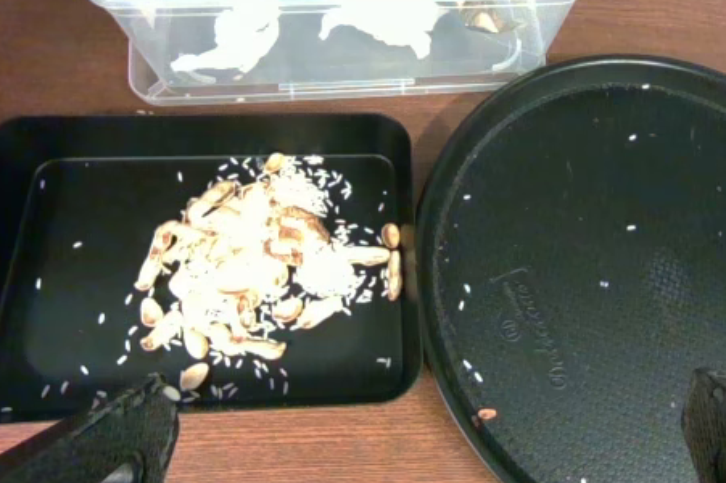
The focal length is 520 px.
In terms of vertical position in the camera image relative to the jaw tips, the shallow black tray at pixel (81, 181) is further up.
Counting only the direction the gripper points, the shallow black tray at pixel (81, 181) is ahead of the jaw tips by 26 cm.
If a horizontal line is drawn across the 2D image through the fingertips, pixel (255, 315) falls above it.
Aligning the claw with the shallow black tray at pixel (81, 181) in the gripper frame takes 24 cm to the left and 6 cm down.
